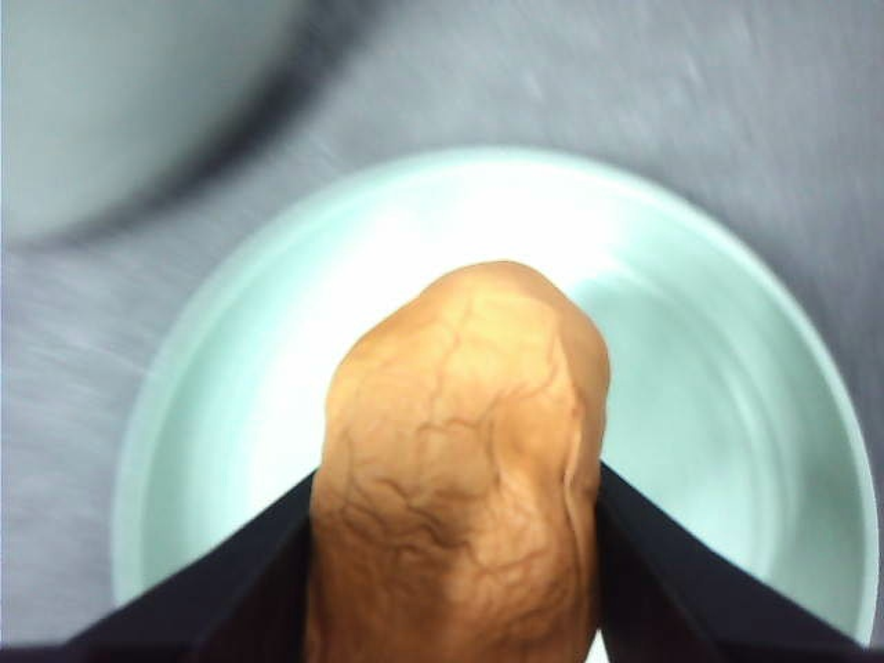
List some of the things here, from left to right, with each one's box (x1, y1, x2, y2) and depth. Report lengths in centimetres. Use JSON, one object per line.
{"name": "gray bowl", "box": [3, 0, 305, 242], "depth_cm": 19.3}
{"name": "light green plate", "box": [113, 148, 878, 642], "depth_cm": 16.8}

